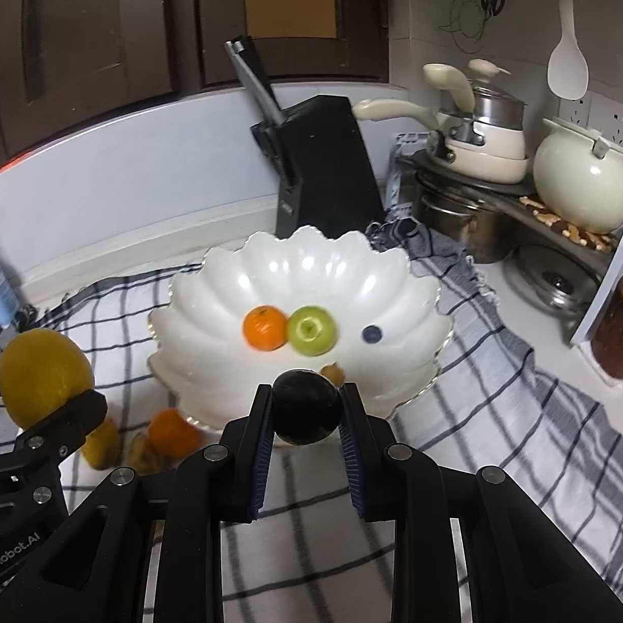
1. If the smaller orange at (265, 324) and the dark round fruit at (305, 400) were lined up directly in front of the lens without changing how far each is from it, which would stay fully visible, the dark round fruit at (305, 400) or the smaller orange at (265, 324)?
the dark round fruit
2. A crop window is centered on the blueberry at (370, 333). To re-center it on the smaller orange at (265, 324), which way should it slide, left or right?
left
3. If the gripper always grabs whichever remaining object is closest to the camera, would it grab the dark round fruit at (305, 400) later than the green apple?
no
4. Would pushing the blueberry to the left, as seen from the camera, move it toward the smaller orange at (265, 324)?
yes
